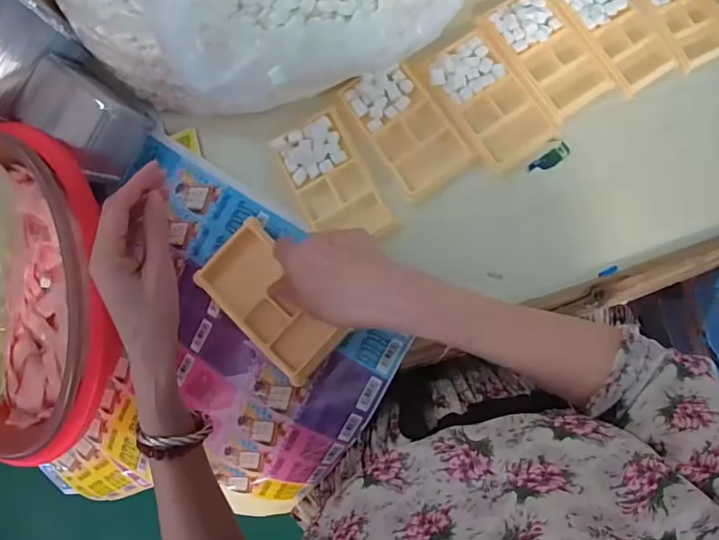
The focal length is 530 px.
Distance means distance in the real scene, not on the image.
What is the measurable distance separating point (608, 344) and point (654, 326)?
1.461 ft

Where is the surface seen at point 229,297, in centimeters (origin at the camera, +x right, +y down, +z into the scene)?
(-11.9, 2.6, 46.8)

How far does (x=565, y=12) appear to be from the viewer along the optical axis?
457mm

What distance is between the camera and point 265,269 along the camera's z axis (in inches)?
18.41

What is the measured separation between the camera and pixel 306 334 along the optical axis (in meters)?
0.456

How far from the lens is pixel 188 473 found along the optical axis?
1.168 feet

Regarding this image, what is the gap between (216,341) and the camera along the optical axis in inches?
19.78

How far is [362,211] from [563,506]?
0.323 meters

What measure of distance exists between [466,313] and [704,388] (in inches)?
6.82

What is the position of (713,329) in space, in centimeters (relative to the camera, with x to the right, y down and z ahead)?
(38.9, 7.5, 48.9)

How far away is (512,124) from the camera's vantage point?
468 mm

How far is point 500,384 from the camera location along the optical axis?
0.456 metres

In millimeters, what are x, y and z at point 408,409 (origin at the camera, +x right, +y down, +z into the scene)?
(41, 126, 466)

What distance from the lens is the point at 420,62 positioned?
0.480m

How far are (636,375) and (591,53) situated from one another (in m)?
0.322

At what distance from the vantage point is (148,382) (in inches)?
13.28

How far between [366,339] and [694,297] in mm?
375

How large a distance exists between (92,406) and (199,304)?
0.498ft
